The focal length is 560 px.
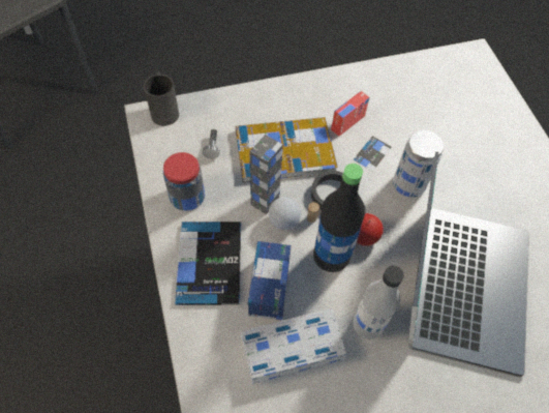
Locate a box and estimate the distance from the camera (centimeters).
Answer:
(269, 281), 101.5 centimeters

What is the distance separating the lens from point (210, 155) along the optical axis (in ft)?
4.04

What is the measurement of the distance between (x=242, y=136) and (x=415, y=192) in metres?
0.40

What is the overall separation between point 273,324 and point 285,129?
465mm

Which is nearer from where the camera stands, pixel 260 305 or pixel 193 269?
pixel 260 305

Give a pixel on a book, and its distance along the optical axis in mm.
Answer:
[299, 146], 1241 mm

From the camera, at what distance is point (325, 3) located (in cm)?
253.9

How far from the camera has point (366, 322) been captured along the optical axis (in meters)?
0.98

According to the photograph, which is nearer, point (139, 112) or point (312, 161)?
point (312, 161)

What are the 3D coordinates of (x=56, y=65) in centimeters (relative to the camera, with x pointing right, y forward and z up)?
(-89.3, 230.0, 57.5)

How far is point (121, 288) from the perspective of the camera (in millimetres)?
1809

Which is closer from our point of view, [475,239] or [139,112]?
[475,239]

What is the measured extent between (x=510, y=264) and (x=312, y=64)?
1454 millimetres

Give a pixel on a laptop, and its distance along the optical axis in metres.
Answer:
[470, 291], 1.079 metres

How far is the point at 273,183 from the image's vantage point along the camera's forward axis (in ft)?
3.61

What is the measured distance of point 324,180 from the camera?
1.22 metres

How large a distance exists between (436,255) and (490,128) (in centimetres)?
38.4

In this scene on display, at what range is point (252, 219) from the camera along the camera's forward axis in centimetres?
116.4

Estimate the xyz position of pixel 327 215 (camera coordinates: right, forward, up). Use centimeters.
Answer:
(9.0, 95.2, -1.6)

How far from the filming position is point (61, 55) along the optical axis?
2.33 m
